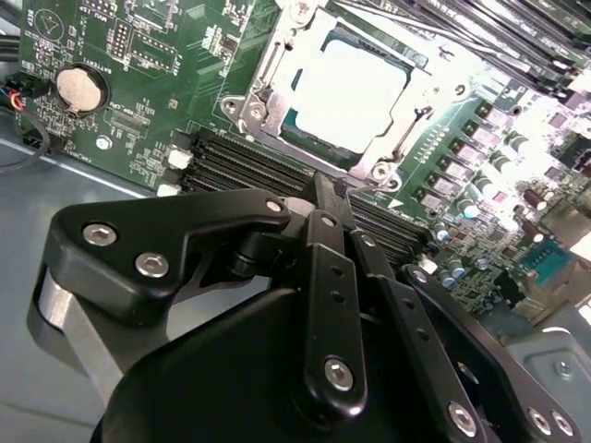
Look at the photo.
the cover seen at (399,137) z distance from camera: 17.8 centimetres
straight-line distance the spot at (580,217) to the cover seen at (399,137): 10.6 centimetres
the cpu seen at (350,92) depth: 16.5 centimetres
measured depth of the spot at (225,388): 6.0 centimetres
